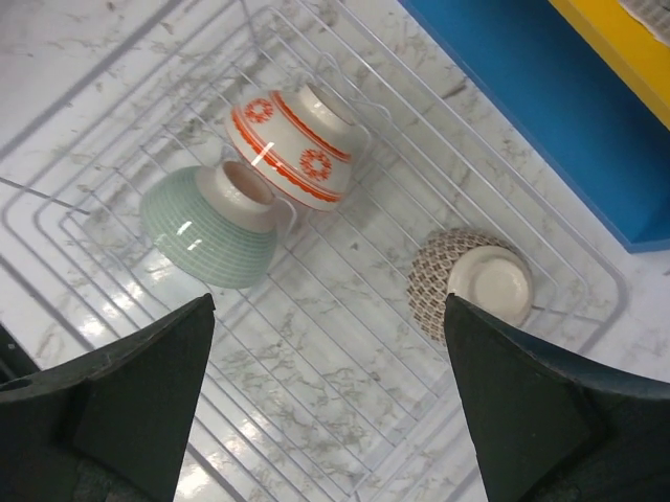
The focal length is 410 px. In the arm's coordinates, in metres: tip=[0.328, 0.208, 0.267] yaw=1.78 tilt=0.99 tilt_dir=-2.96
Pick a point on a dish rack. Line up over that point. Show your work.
Dish rack: at (329, 400)
Where the gripper would land: (318, 305)
Gap right in the picture ≈ 0.010 m
Gap up in the picture ≈ -0.090 m
Picture right, in the arm's axes = (cos(yaw), sin(yaw)) = (cos(1.78), sin(1.78)) = (-0.208, 0.978)
Picture up, in the arm's axes = (-sin(yaw), cos(yaw)) = (-0.978, -0.208)
Move = gap right · picture right + gap up · picture up = 0.010 · (-0.208, 0.978) + (-0.090) · (-0.978, -0.208) = (0.086, 0.028) m
Target = tip + move = (0.328, 0.208) + (0.086, 0.028) = (0.414, 0.236) m
Distance to move = √(0.086² + 0.028²) = 0.090 m
Lined up before the move (within 0.02 m)? 0.090 ≥ 0.02, so no
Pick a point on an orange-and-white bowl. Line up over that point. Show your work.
Orange-and-white bowl: at (304, 140)
Where the gripper would land: (318, 305)
Gap right in the picture ≈ -0.012 m
Gap up in the picture ≈ 0.114 m
Picture right, in the arm's axes = (cos(yaw), sin(yaw)) = (cos(1.78), sin(1.78)) = (-0.208, 0.978)
Picture up, in the arm's axes = (-sin(yaw), cos(yaw)) = (-0.978, -0.208)
Move = gap right · picture right + gap up · picture up = -0.012 · (-0.208, 0.978) + 0.114 · (-0.978, -0.208) = (-0.109, -0.035) m
Target = tip + move = (0.328, 0.208) + (-0.109, -0.035) = (0.219, 0.173) m
Distance to move = √((-0.109)² + (-0.035)²) = 0.114 m
Lined up before the move (within 0.02 m)? 0.114 ≥ 0.02, so no
